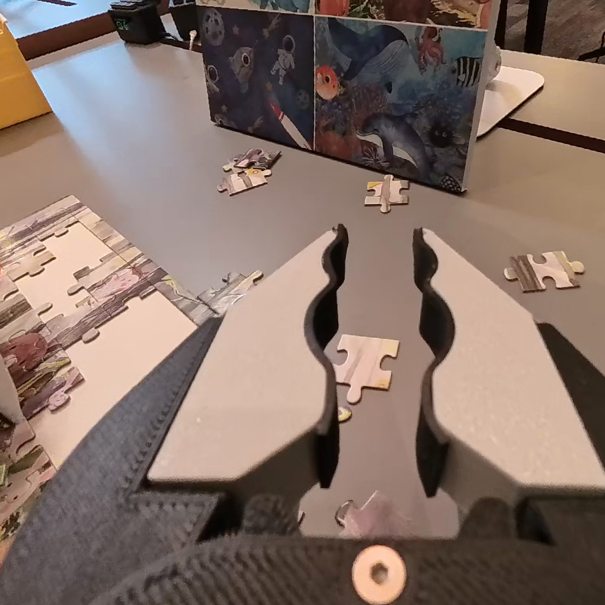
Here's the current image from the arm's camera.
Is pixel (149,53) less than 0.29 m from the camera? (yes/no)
No
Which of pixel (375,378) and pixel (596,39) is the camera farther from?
Pixel (596,39)
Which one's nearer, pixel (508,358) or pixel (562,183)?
Pixel (508,358)
